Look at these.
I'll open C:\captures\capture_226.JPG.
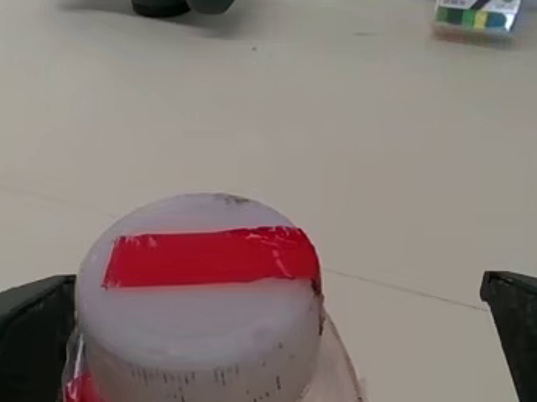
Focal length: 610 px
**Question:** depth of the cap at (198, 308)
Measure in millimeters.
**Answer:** 84 millimetres

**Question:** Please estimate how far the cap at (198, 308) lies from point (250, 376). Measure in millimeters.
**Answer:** 12 millimetres

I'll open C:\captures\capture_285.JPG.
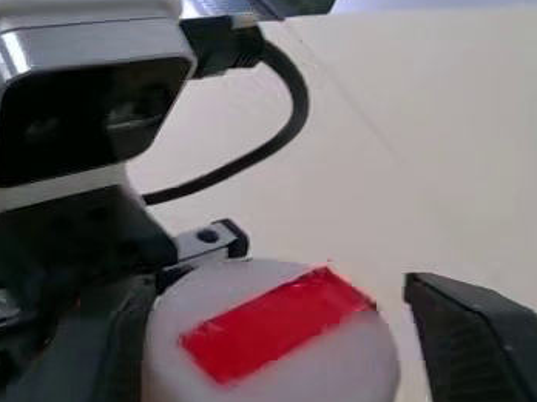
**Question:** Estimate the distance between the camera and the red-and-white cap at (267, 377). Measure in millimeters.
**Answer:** 85 millimetres

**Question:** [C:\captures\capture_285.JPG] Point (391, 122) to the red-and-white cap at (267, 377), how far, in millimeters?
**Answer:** 458 millimetres

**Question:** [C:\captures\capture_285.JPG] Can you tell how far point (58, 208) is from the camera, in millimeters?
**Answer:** 153 millimetres

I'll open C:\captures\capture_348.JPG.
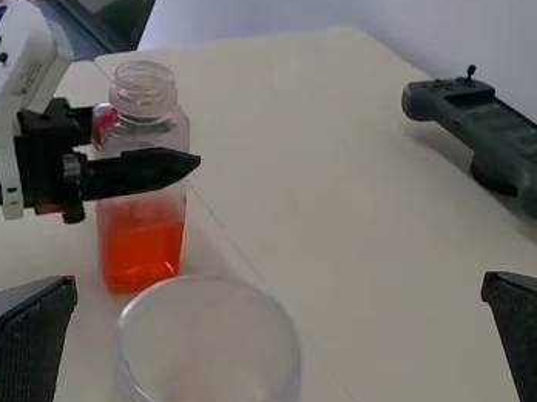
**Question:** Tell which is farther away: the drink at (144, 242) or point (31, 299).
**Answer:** the drink at (144, 242)

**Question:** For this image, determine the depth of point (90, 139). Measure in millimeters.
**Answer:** 365 millimetres

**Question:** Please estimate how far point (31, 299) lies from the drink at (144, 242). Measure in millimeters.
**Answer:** 315 millimetres

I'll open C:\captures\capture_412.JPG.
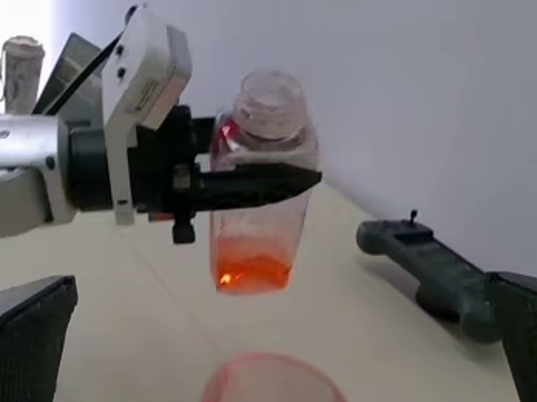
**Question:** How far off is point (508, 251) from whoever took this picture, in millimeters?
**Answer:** 736 millimetres

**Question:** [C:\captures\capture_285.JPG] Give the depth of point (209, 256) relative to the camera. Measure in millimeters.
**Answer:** 164 millimetres

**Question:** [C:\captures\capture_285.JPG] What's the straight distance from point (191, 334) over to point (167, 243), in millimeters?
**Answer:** 65 millimetres

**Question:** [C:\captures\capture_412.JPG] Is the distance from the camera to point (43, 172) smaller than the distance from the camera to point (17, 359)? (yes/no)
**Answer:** no

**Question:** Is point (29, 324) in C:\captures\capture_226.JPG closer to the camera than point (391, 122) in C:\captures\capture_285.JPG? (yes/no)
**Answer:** yes

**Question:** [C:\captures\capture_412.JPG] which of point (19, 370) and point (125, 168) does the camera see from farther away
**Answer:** point (125, 168)

